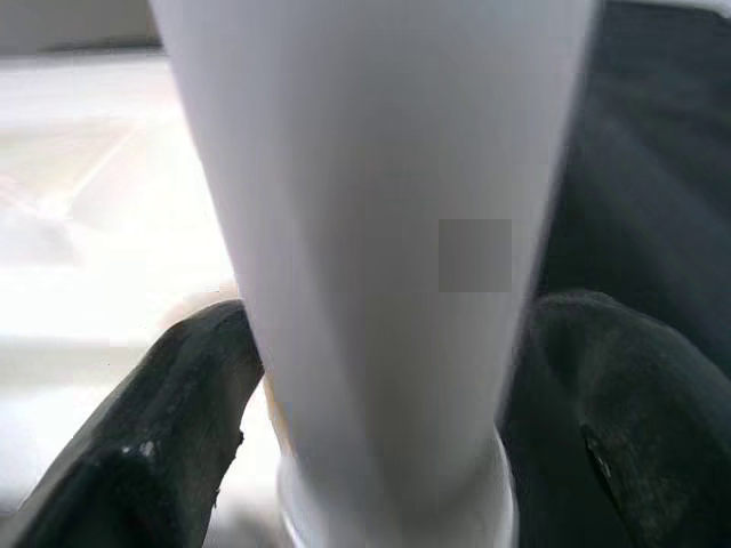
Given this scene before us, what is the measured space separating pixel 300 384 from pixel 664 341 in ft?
0.203

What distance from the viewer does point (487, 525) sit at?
84 mm

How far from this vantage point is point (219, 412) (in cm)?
7.6

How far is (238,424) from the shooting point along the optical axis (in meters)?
0.090

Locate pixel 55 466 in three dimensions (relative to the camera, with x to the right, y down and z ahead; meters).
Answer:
(-0.044, 0.028, 0.065)

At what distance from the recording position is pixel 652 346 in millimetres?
72

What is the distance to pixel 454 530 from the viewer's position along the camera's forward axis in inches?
3.12

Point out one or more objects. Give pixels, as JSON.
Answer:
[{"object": "leg", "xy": [377, 228]}]

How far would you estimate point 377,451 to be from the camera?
2.55 inches

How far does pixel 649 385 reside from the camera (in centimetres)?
6.9

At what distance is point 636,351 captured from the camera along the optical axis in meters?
0.072

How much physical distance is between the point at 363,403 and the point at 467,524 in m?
0.037

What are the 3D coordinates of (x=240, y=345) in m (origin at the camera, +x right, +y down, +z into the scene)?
(-0.017, 0.011, 0.065)
